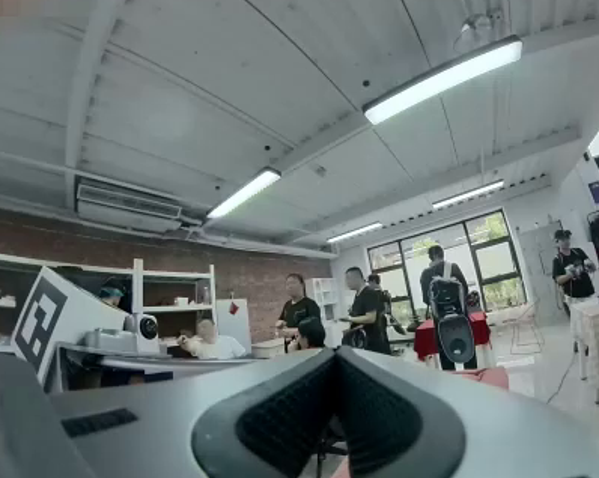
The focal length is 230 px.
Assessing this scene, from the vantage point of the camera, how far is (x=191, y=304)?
2987 millimetres

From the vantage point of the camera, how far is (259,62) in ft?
4.569

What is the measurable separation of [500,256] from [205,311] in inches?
228.97

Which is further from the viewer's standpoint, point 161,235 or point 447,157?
point 161,235

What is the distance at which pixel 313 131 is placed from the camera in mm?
2117

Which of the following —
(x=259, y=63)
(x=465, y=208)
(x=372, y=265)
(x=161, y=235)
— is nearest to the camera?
(x=259, y=63)

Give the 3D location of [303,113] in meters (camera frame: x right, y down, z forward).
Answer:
(0.005, -1.123, 1.891)

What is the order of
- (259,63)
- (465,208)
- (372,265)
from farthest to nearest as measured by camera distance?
(372,265), (465,208), (259,63)

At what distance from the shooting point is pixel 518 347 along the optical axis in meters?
2.259

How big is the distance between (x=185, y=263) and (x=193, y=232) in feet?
1.748

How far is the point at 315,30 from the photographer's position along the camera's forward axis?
1.170 metres

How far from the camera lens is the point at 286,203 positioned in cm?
366.1

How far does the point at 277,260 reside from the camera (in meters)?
5.047

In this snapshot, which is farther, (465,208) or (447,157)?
(465,208)

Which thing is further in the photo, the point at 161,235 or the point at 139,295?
the point at 161,235

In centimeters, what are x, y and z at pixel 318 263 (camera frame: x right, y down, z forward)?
(49.3, 66.7, 603.8)

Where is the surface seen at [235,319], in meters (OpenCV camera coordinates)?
(-0.971, 1.186, 3.298)

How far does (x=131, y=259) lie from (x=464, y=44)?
14.373 ft

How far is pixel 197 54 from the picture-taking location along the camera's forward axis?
128.2 centimetres

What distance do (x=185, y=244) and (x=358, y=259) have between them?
4009mm

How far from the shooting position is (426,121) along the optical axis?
1.965m

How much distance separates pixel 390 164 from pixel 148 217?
3.245 metres

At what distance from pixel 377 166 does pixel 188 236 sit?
9.690 feet
